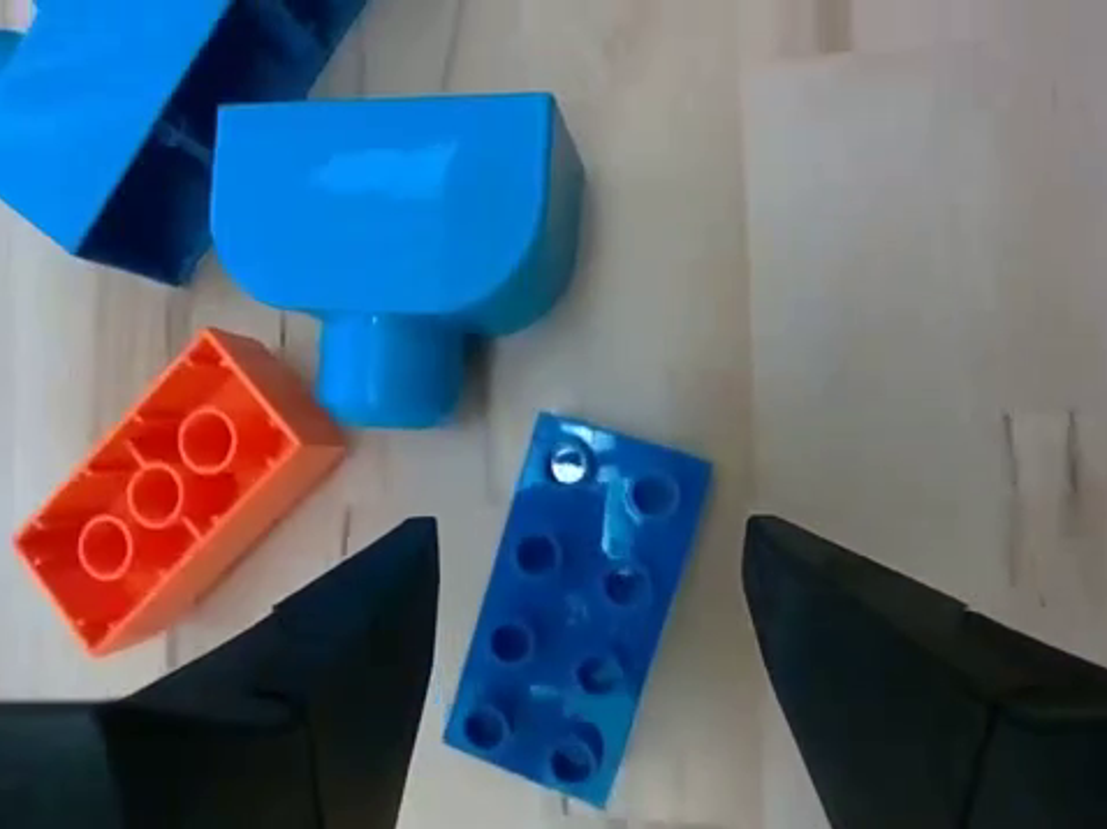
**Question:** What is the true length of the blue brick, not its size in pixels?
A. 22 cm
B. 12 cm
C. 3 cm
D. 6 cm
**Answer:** D. 6 cm

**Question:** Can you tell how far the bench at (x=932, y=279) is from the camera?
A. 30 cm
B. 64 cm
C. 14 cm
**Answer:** C. 14 cm

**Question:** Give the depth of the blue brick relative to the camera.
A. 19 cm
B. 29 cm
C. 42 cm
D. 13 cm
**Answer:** D. 13 cm

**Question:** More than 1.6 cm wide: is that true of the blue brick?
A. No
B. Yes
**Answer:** B. Yes

